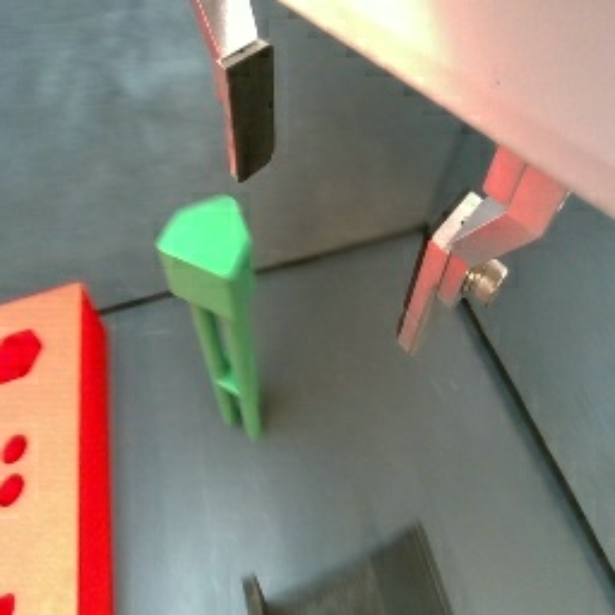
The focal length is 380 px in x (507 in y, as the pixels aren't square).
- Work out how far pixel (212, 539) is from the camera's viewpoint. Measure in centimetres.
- ~25.6 cm.
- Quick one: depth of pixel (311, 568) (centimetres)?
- ~24.8 cm.
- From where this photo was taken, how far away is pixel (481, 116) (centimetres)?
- ~6.9 cm.
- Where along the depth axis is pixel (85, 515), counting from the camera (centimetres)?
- ~22.3 cm.
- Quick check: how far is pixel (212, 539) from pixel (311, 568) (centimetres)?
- ~6.9 cm.
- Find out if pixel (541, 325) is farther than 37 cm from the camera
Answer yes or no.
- No.
